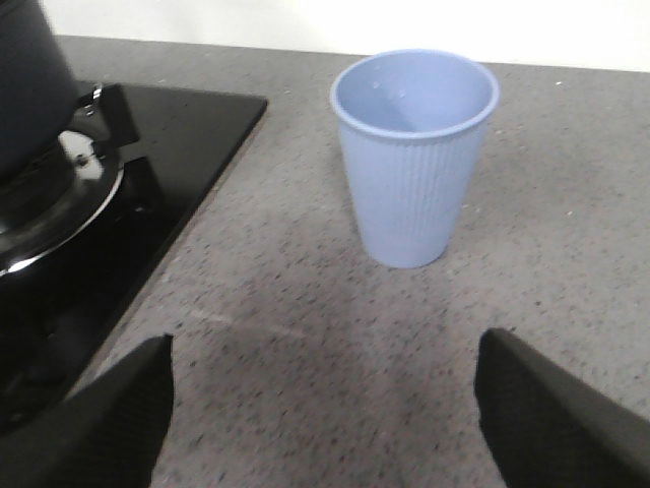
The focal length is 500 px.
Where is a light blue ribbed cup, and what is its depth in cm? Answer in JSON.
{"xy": [413, 109], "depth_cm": 28.8}
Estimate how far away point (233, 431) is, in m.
0.241
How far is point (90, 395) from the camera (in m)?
0.086
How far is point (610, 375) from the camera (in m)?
0.247
